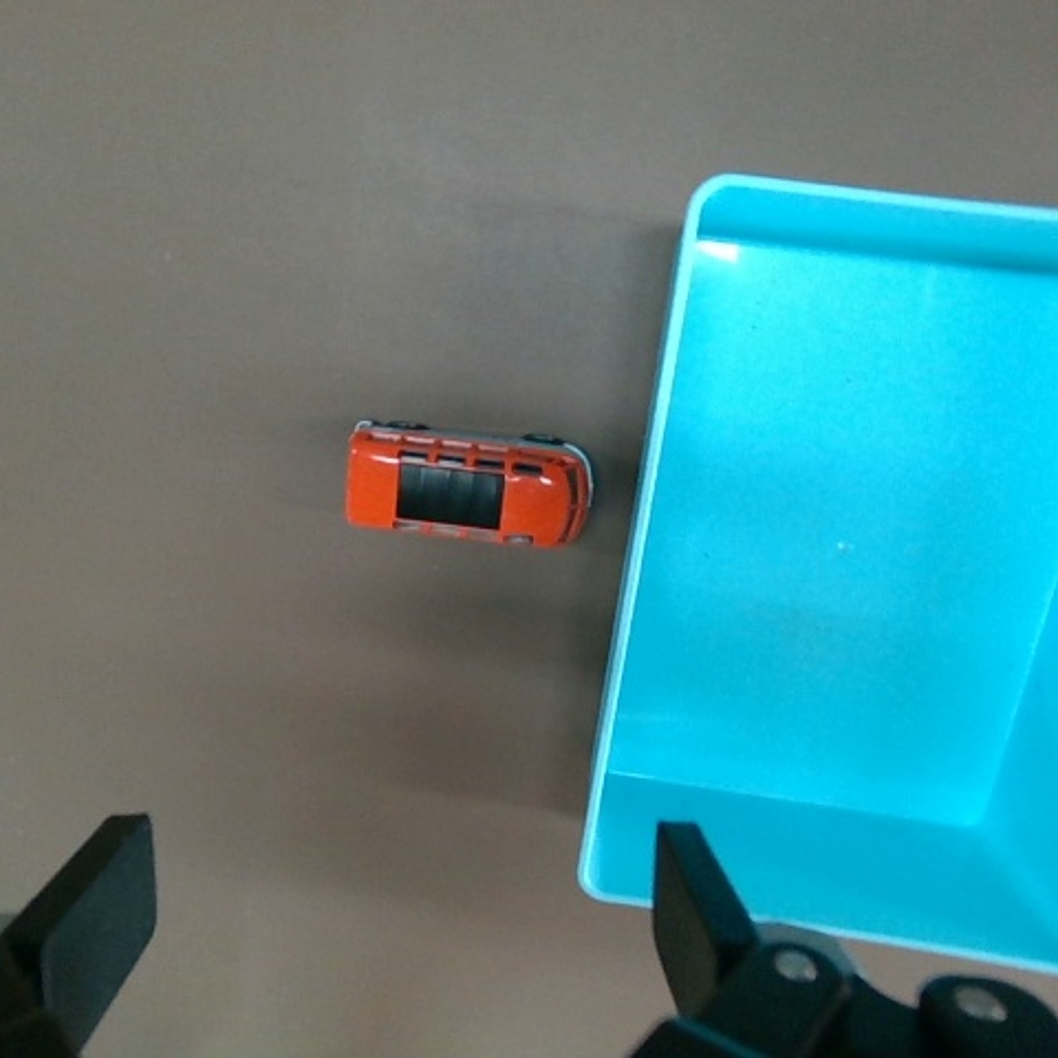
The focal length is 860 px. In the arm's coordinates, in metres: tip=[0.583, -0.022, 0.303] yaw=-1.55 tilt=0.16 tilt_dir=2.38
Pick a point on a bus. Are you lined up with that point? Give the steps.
Bus: pixel (468, 488)
Spot straight below the gripper: (498, 537)
Gap right in the image ~ -0.013 m
Gap up in the image ~ 0.024 m
Image right, in the arm's axes = (cos(yaw), sin(yaw)) = (cos(-1.55), sin(-1.55)) = (0.021, -1.000)
Image up, in the arm's axes = (-sin(yaw), cos(yaw)) = (1.000, 0.021)
Move = gap right * image right + gap up * image up = -0.013 * (0.021, -1.000) + 0.024 * (1.000, 0.021) = (0.024, 0.014) m
Target = tip + move = (0.583, -0.022) + (0.024, 0.014) = (0.607, -0.008) m
Length of the move = sqrt(0.024**2 + 0.014**2) = 0.028 m
Lined up (within 0.02 m)? 0.028 >= 0.02, so no
